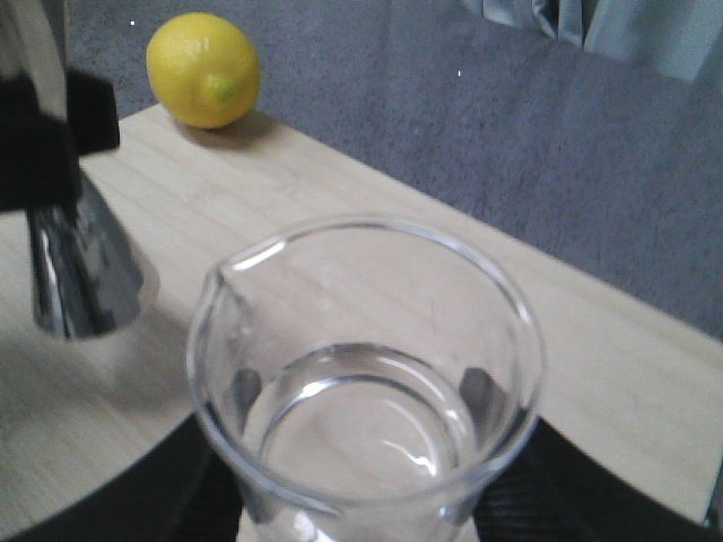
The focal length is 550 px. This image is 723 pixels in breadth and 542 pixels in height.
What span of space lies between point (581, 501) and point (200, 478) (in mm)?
50

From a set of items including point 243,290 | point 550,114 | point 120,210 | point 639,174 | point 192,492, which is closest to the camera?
point 192,492

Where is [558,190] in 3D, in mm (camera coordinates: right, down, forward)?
(129, -46, 371)

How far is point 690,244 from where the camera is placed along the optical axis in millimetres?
336

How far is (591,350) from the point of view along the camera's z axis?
0.817ft

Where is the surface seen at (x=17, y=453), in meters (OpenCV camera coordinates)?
(-0.127, 0.071, 0.203)

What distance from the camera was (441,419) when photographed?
121mm

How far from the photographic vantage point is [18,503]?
190 millimetres

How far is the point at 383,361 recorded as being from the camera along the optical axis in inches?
5.03

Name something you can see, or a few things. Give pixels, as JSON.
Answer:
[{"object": "small clear glass beaker", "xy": [367, 385]}]

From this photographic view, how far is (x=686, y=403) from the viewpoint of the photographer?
0.759ft

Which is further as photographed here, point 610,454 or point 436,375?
point 610,454

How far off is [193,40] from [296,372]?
258 millimetres

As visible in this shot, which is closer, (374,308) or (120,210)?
(374,308)

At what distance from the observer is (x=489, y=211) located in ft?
1.147

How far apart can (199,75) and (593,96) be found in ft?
1.099

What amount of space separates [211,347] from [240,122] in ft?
1.009

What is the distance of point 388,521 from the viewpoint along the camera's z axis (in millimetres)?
72
